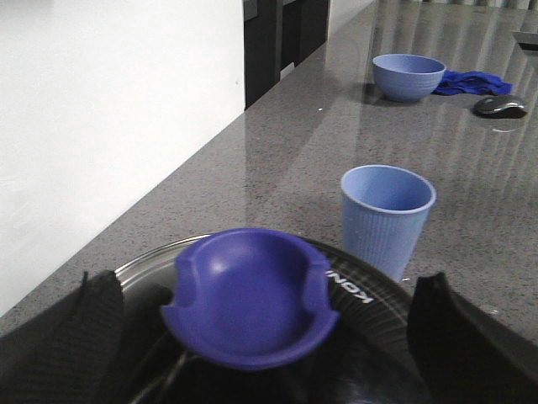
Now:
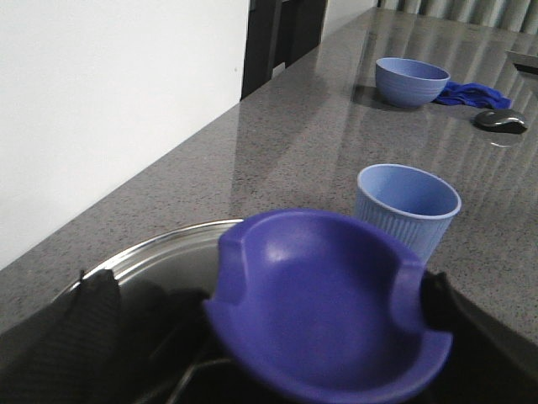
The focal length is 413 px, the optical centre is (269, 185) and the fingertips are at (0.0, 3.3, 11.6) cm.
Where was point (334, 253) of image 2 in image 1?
[265, 261]
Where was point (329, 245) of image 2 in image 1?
[261, 255]
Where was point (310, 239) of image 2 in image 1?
[247, 251]
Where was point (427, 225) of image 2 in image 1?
[404, 219]
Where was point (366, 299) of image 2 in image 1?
[285, 292]
